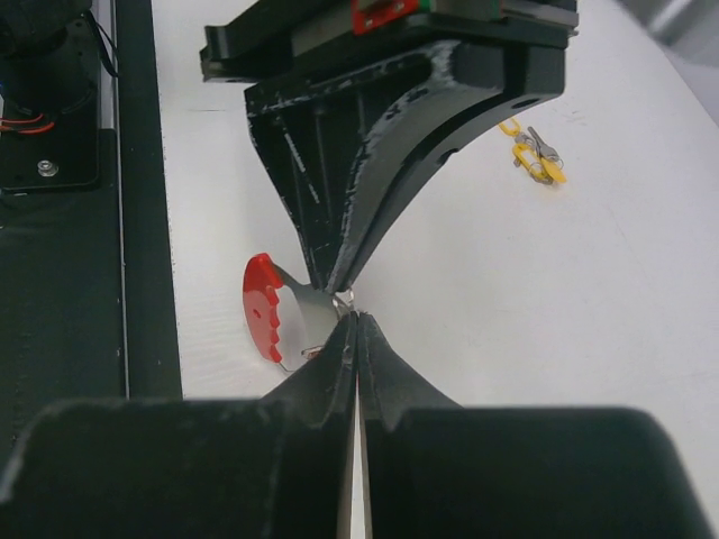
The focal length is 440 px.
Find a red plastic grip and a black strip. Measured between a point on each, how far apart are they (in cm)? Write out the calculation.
Red plastic grip: at (263, 281), depth ≈ 22.3 cm
Black strip: at (153, 353), depth ≈ 31.1 cm
Difference in the image plane ≈ 11.1 cm
Depth difference = 31.1 - 22.3 = 8.8 cm
Distance = √(difference in the image plane² + depth difference²) = √(11.1² + 8.8²) = 14.2 cm
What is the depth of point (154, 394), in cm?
30.0
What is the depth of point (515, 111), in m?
0.13
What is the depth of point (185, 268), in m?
0.34
